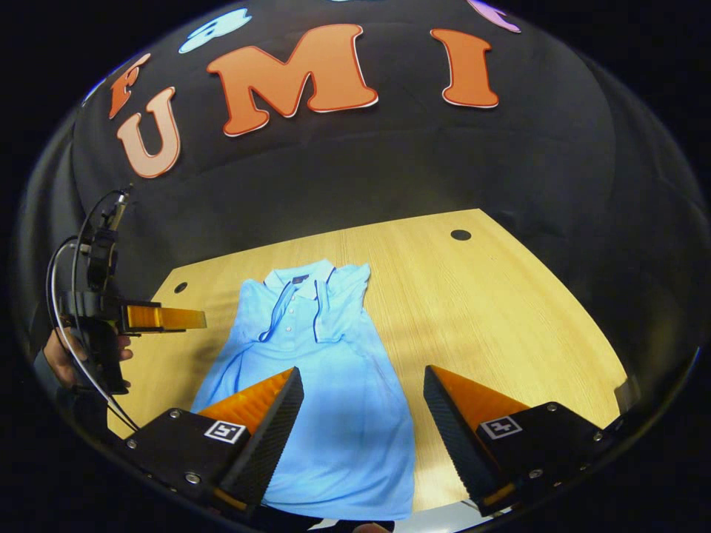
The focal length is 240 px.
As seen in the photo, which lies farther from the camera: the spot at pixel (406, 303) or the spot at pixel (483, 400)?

the spot at pixel (406, 303)

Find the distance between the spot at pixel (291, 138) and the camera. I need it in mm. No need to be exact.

roughly 442 millimeters

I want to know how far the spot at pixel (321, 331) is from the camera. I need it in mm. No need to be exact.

roughly 351 millimeters

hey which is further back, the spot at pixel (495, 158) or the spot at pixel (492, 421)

the spot at pixel (495, 158)

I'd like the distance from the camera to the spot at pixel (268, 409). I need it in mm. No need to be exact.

roughly 88 millimeters

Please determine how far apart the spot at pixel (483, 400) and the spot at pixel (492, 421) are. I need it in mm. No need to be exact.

roughly 27 millimeters

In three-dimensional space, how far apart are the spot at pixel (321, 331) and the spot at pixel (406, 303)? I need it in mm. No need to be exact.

roughly 151 millimeters

